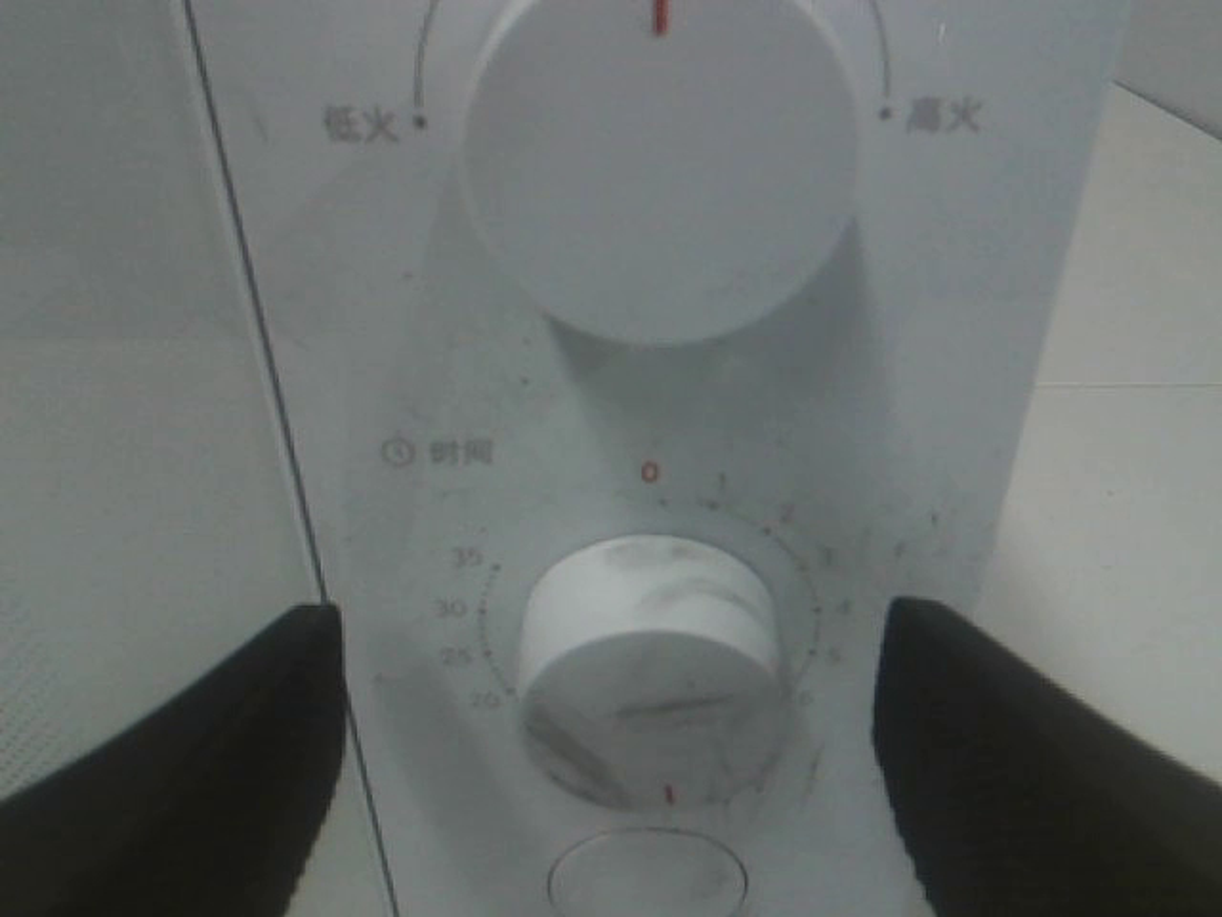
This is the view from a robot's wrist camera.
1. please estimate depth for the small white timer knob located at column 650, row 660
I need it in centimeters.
about 11.9 cm
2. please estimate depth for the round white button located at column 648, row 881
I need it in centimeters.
about 17.0 cm
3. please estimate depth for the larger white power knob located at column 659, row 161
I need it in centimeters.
about 8.6 cm
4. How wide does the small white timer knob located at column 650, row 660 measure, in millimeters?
about 34 mm
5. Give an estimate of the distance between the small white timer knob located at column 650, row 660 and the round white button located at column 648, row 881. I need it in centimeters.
about 7.3 cm
